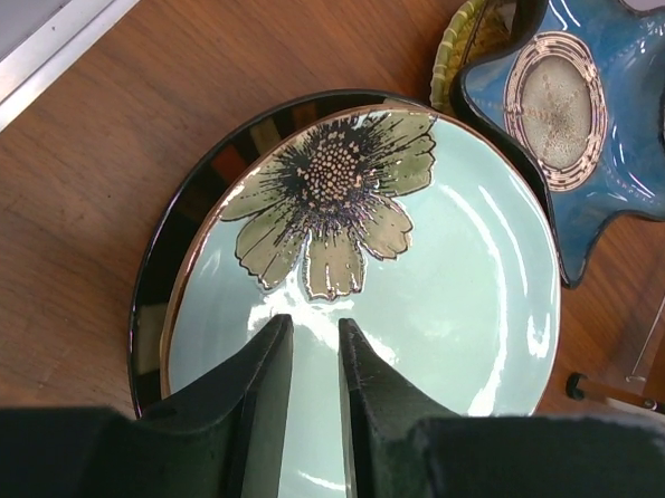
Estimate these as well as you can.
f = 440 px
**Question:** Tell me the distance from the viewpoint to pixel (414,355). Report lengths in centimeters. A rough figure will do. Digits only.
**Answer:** 20

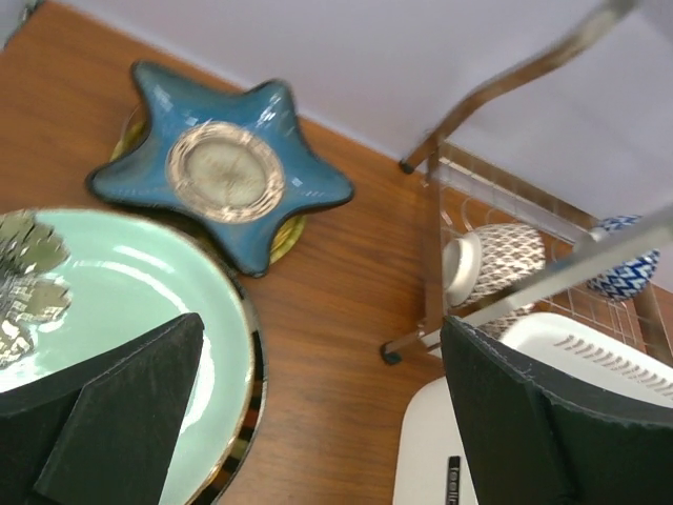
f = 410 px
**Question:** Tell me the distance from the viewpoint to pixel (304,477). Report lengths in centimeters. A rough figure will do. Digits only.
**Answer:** 33

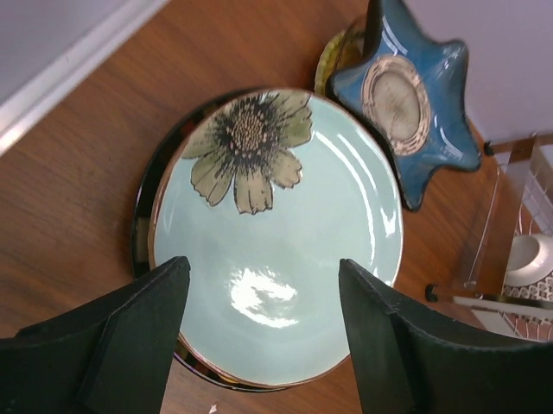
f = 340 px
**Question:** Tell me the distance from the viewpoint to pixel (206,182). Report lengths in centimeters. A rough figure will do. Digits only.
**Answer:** 20

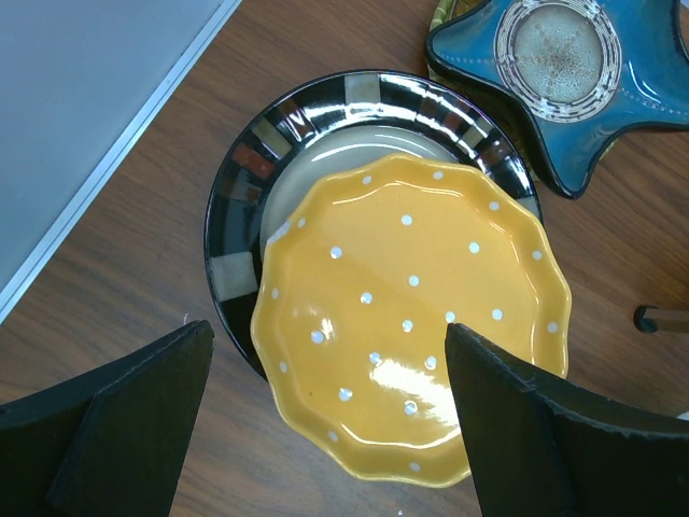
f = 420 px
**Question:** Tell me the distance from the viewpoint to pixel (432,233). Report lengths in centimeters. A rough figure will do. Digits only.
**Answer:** 27

